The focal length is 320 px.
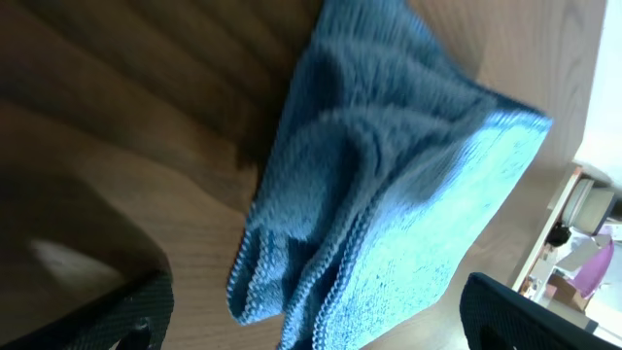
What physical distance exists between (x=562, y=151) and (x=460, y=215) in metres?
0.632

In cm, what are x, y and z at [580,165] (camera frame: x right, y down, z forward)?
(87.1, -3.2, 101.8)

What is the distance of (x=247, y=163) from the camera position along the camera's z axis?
0.105 meters

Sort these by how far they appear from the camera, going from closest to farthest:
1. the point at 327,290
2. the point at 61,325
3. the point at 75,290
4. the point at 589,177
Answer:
the point at 61,325 < the point at 75,290 < the point at 327,290 < the point at 589,177

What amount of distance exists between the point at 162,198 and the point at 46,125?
0.106 feet

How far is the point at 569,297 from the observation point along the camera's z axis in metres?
1.533

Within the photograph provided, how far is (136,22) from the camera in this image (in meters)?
0.069

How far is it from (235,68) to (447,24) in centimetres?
11.8

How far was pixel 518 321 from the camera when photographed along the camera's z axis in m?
0.068

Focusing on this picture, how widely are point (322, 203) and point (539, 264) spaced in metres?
1.378

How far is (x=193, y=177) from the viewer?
0.093 meters

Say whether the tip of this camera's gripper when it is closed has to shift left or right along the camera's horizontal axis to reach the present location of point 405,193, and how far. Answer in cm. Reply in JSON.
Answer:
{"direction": "right", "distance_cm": 2.9}

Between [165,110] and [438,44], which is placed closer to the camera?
[165,110]

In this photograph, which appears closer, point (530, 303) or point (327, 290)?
point (530, 303)

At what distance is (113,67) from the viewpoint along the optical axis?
0.227ft

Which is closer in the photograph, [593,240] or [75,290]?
[75,290]

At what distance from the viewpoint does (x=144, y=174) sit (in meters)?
0.083

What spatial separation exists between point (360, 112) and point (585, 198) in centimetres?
134.9

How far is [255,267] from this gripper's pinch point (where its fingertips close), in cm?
2.4

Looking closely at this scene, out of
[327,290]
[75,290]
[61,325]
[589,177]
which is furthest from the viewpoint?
[589,177]

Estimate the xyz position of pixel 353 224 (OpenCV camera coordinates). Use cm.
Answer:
(1.1, 1.4, 9.0)

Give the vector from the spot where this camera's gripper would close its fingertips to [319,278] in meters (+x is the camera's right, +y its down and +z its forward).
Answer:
(0.003, -0.001, 0.006)

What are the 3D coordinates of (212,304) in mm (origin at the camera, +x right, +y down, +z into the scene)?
(-38, 49, 119)

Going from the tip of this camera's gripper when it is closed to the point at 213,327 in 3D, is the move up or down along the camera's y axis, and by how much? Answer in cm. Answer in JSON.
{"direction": "down", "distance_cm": 2.6}

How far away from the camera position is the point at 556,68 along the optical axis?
1.095 feet

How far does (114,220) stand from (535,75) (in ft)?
1.128

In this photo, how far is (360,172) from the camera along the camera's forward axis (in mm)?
85
